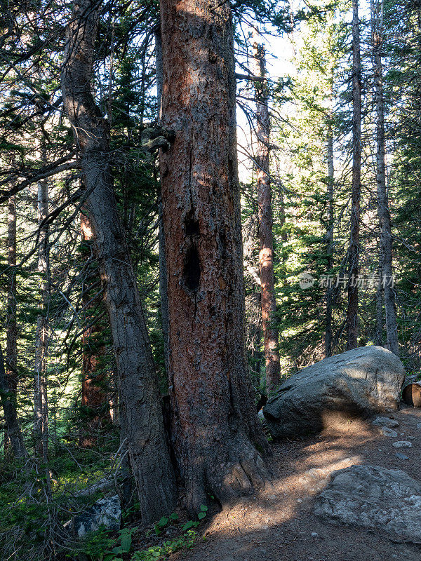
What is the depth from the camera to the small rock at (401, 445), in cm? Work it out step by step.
Edges: (392, 444), (411, 444)
Actual span across the line of sight ≈ 25.7 cm
Span in pixels = 411 - 392 = 19 px
Focal length ≈ 370 px
Distance from the camera = focal length * actual span / span in pixels = 370 * 25.7 / 19 = 500.5 cm
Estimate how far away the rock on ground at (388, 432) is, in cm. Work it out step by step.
Edges: (380, 429), (397, 436)
Actual span across the line of sight ≈ 26.1 cm
Span in pixels = sqrt((397 - 380)^2 + (436 - 429)^2) = 18 px
Distance from the camera = focal length * actual span / span in pixels = 370 * 26.1 / 18 = 536.5 cm
